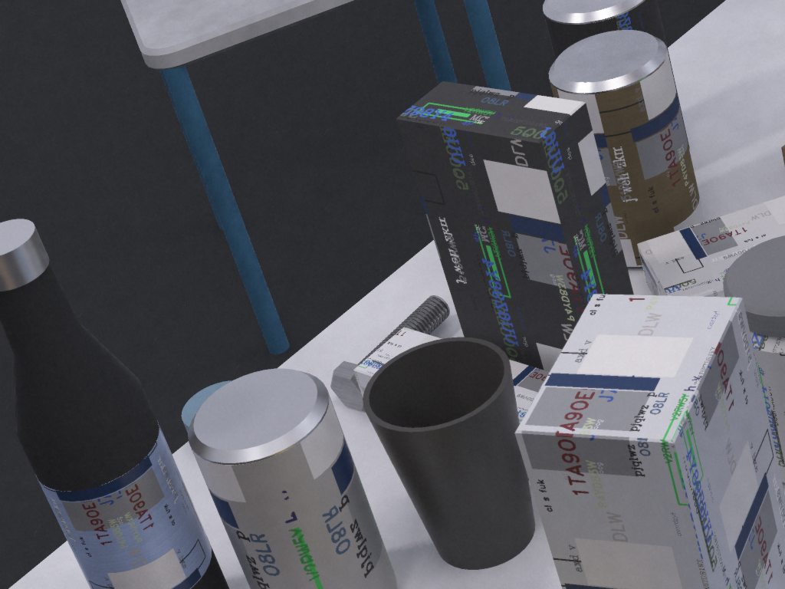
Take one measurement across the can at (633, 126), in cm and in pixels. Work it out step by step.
Physical span ≈ 11.8 cm
Edges: (594, 35), (678, 229)
Apparent span = √((678 − 594)² + (229 − 35)²) = 211 px
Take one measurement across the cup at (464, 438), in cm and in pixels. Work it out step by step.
Physical span ≈ 10.9 cm
Edges: (416, 346), (522, 550)
Apparent span = √((522 − 416)² + (550 − 346)²) = 230 px
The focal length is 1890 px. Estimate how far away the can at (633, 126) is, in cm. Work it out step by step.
Distance from the camera = focal length × physical span / apparent span = 1890 × 11.8 / 211 = 105.7 cm
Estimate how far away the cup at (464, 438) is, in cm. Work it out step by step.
Distance from the camera = focal length × physical span / apparent span = 1890 × 10.9 / 230 = 89.6 cm
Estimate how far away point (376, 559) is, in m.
0.877
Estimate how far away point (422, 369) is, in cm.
90.5
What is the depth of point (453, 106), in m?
0.924
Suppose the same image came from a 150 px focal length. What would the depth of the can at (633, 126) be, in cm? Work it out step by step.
Distance from the camera = focal length × physical span / apparent span = 150 × 11.8 / 211 = 8.4 cm
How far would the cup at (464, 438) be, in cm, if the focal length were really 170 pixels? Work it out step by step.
Distance from the camera = focal length × physical span / apparent span = 170 × 10.9 / 230 = 8.1 cm
